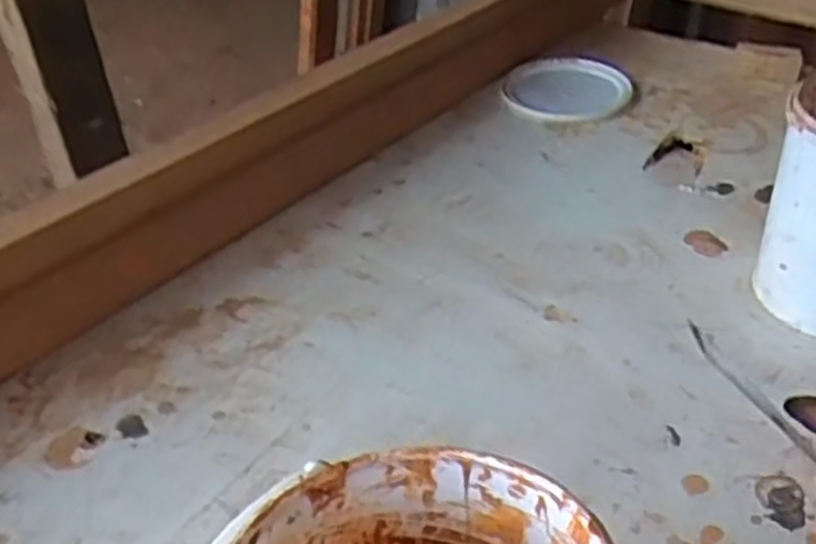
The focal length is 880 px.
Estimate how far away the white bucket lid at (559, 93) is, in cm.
122.4
